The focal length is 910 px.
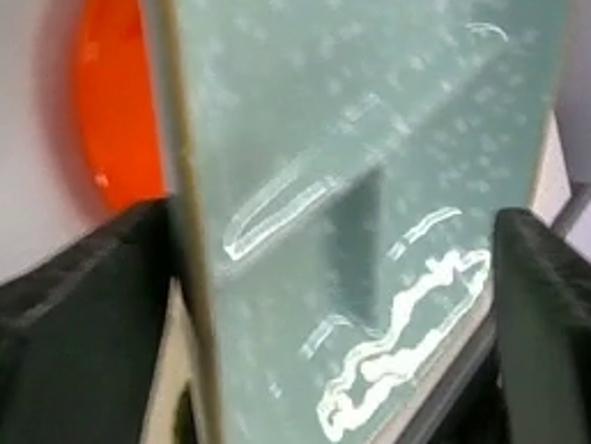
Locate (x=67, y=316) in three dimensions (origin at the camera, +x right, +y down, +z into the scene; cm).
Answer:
(-2.5, 1.0, 10.4)

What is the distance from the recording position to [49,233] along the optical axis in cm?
35.2

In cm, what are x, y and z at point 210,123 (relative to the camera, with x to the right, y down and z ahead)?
(-1.2, -1.5, 13.3)

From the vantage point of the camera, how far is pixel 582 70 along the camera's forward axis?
0.808 metres

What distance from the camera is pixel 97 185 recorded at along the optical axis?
0.362 metres

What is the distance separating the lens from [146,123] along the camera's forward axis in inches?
15.16

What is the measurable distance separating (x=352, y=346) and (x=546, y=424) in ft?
0.250

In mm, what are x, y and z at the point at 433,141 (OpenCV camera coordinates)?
(29, -17, 189)

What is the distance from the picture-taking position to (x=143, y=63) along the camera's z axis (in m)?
0.385

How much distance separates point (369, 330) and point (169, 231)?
0.055 metres

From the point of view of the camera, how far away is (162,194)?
0.390 metres

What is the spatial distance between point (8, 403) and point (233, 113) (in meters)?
0.061

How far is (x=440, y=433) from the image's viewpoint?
23.28 inches

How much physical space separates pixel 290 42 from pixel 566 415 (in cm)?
7.7

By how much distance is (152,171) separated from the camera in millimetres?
387

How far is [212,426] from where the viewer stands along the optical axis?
0.154 metres

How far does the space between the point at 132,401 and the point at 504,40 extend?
0.119 metres

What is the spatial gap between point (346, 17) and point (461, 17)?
0.039 m
